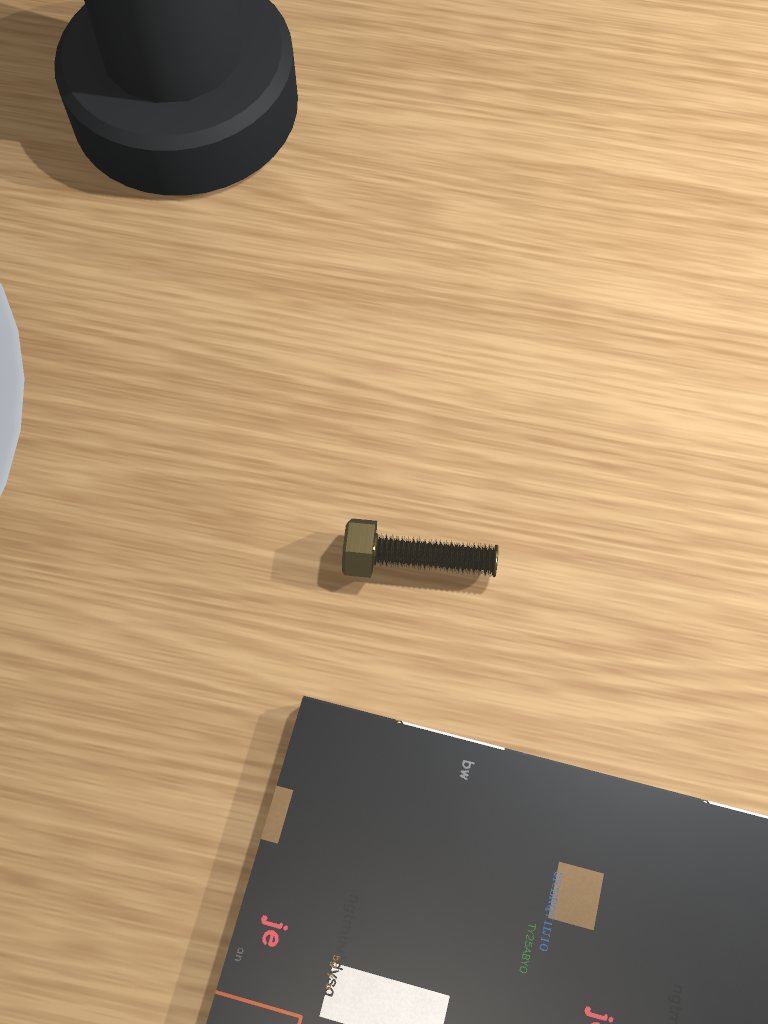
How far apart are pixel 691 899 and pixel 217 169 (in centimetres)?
32.2

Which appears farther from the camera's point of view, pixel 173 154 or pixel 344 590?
pixel 173 154

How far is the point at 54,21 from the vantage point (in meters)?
0.510

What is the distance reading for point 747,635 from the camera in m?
0.398

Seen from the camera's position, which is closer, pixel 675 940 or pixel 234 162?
pixel 675 940

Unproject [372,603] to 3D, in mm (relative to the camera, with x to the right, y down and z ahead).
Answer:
(-4, 32, 403)

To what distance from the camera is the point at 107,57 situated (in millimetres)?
439

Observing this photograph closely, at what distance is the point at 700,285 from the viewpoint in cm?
45.4

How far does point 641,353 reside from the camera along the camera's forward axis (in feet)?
1.449

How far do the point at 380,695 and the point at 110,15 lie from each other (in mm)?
261

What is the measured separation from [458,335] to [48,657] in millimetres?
195

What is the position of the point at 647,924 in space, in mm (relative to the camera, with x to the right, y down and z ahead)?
(81, 127, 351)

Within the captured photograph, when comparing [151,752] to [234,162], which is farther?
[234,162]

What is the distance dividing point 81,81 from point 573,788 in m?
0.327

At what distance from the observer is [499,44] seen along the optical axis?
50.3cm

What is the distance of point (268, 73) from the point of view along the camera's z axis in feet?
1.484

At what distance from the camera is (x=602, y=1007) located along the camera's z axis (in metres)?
0.342
